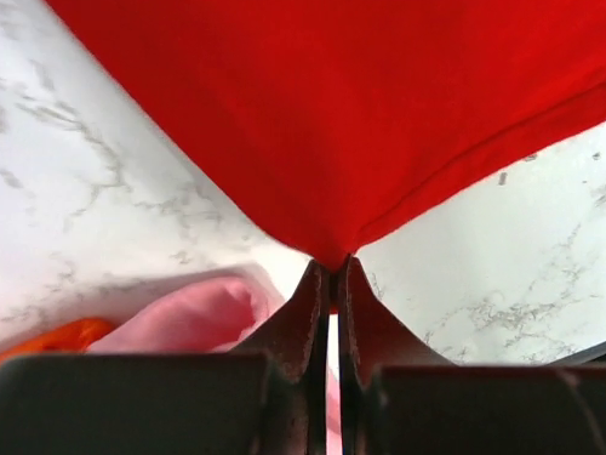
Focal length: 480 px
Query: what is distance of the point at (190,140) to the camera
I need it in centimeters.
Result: around 13.1 centimeters
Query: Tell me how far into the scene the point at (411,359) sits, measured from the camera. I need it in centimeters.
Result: around 7.7 centimeters
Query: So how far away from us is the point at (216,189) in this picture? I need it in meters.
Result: around 0.145 meters
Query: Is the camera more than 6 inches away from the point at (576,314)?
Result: yes
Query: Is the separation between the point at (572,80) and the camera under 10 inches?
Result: yes
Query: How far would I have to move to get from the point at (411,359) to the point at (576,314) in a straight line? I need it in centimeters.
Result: around 21.1 centimeters
